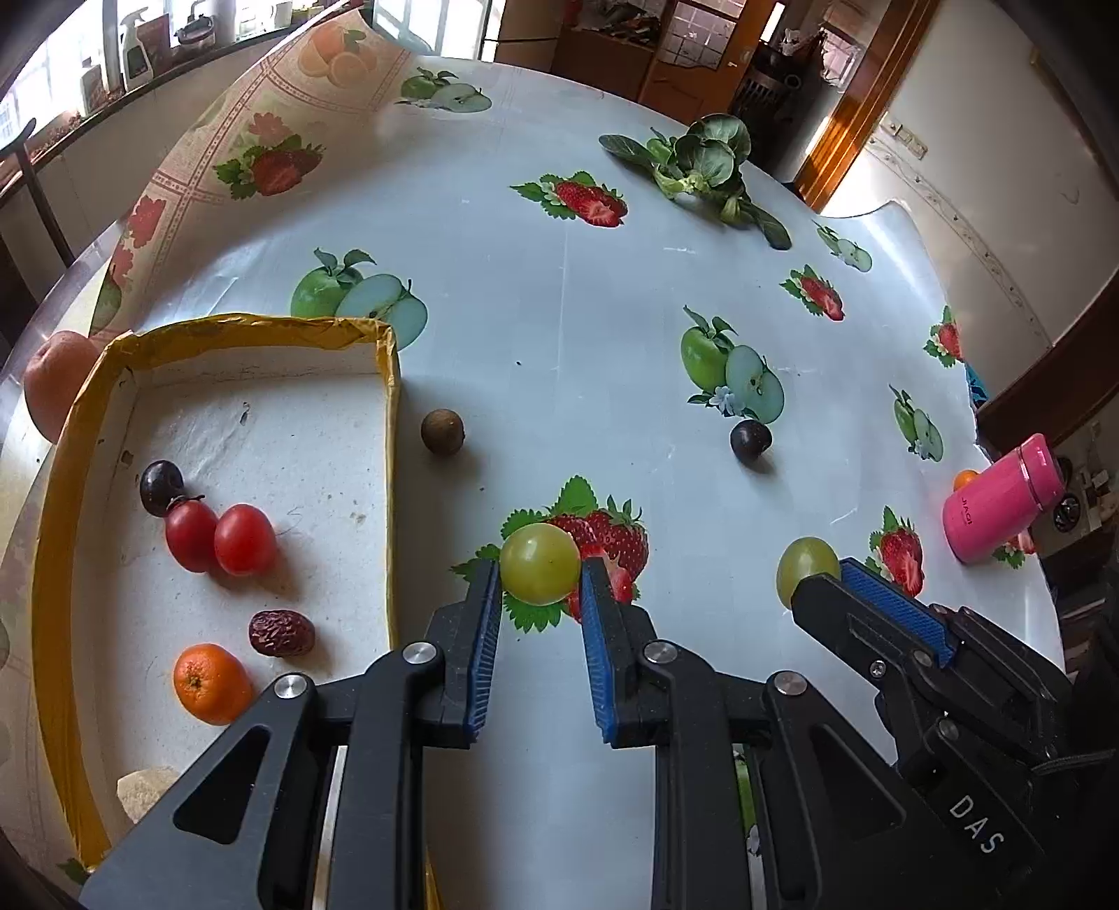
**Question:** Is a right pan the correct fix for the yellow-rimmed box near (389, 448) being off-centre?
**Answer:** No.

**Question:** A curtain drawn sideways across the camera's view hides the dark plum sooner than the brown fruit near (442, 431). Was it drawn from the left or right?
**Answer:** Right.

**Question:** Which direction, left or right in the image, do you nudge the dark plum to move it farther from the green grape near (540, 563)?
**Answer:** Right.

**Question:** If someone at the camera is told to take the leftmost of the two, which do they pick, the green grape near (540, 563) or the date?
**Answer:** The date.

**Question:** In pixel coordinates where y counts downward from the top row, which of the brown fruit near (442, 431) or the date has the smaller y value?
**Answer:** The brown fruit.

